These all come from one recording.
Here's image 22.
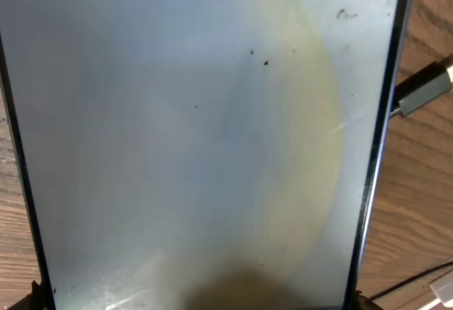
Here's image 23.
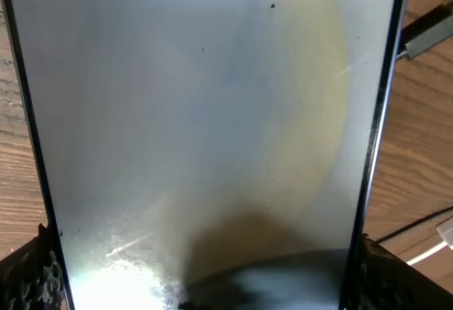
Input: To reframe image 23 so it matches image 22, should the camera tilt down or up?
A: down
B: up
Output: B
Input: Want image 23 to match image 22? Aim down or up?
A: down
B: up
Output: B
